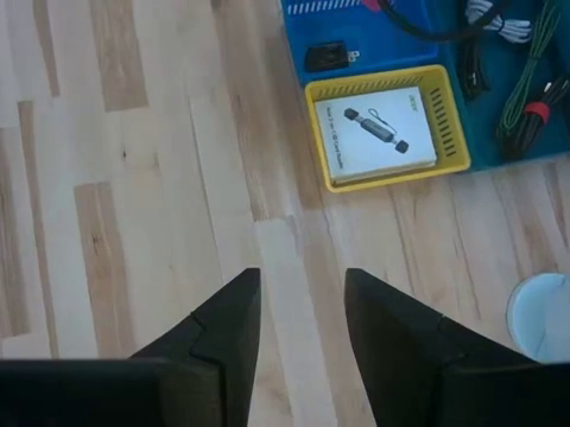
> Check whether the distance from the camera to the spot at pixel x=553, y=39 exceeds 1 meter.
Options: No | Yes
No
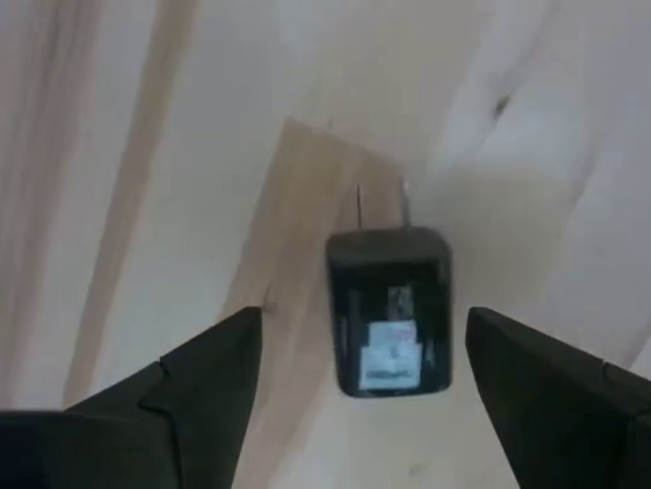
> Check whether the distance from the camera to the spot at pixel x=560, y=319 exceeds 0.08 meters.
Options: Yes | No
Yes
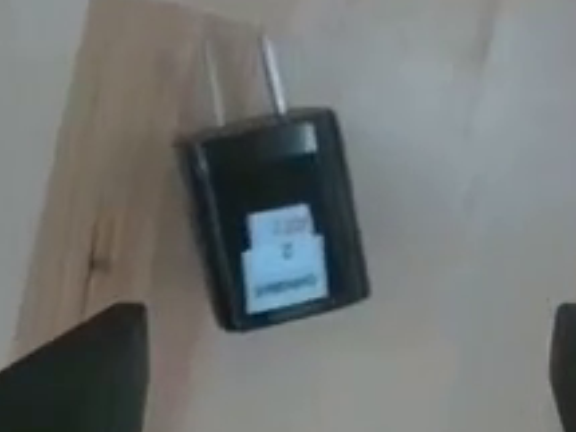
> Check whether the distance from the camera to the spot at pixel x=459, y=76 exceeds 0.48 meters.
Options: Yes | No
No
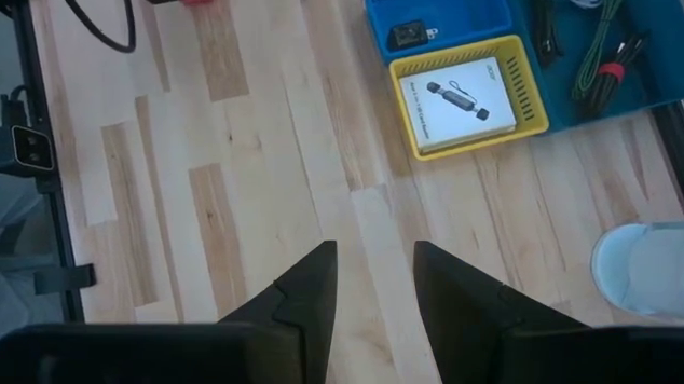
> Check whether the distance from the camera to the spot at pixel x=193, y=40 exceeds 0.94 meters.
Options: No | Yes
No
